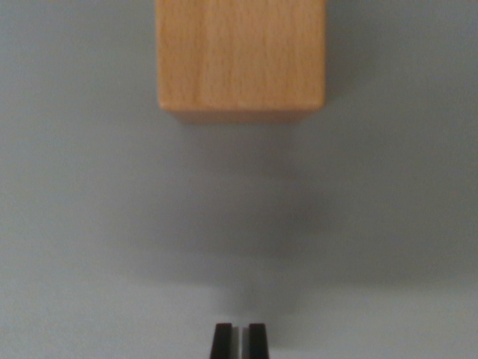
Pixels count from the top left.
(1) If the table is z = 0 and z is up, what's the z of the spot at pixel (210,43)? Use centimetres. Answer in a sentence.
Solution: Its height is 4.2 cm.
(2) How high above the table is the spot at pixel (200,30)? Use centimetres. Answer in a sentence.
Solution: It's 4.2 cm up.
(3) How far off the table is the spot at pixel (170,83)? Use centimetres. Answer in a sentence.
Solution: It's 4.2 cm up.
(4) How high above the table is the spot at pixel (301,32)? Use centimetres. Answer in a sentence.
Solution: It's 4.3 cm up.
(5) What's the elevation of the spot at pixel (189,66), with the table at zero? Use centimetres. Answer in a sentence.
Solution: It's 4.2 cm up.
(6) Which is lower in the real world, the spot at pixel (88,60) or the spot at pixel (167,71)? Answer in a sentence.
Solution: The spot at pixel (88,60) is lower.
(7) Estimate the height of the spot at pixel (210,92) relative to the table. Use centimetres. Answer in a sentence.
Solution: It's 4.2 cm up.
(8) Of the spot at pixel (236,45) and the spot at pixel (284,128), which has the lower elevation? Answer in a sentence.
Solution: It's the spot at pixel (284,128).
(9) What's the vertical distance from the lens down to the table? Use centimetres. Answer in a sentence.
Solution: The camera is at 16.1 cm.
